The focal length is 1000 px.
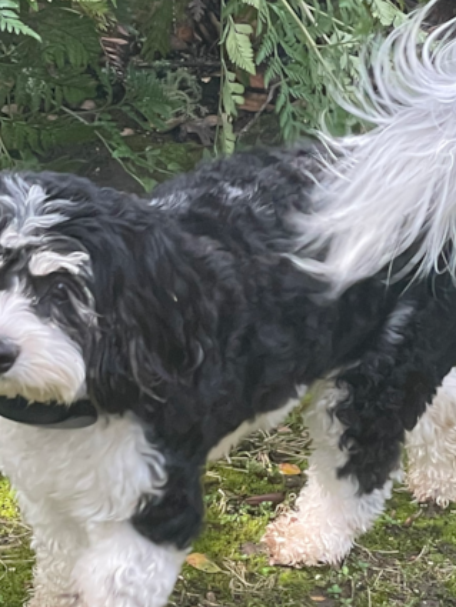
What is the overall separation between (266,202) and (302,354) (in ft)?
1.38

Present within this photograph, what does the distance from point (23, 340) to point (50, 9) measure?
7.05 feet

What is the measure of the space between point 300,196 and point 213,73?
249 centimetres

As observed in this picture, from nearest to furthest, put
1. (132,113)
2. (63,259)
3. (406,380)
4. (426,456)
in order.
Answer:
(63,259)
(406,380)
(426,456)
(132,113)

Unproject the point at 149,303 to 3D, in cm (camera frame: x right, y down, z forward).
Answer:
(-17, 0, 220)

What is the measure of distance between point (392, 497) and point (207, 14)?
2625mm

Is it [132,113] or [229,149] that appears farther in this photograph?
[132,113]

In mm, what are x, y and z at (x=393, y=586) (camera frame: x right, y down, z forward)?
(540, 922, 3287)

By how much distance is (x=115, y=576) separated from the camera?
2493mm

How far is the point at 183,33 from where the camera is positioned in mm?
5055

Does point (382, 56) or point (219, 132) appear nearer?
point (382, 56)

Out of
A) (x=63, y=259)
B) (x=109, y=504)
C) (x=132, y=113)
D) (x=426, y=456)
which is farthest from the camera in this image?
(x=132, y=113)

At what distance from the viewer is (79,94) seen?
13.2 feet

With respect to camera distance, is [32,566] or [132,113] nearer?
[32,566]

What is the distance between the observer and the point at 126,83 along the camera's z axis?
14.8 feet

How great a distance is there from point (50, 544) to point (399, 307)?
119 cm

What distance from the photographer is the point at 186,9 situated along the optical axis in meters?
4.82

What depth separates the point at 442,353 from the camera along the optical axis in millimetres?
2999

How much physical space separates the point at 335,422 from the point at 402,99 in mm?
1005

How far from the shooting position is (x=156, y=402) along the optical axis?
2.36 meters

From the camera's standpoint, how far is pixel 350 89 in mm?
3290

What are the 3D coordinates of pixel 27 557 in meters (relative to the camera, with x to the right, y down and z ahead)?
(-0.65, 0.83, 3.25)

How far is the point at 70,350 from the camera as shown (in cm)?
209
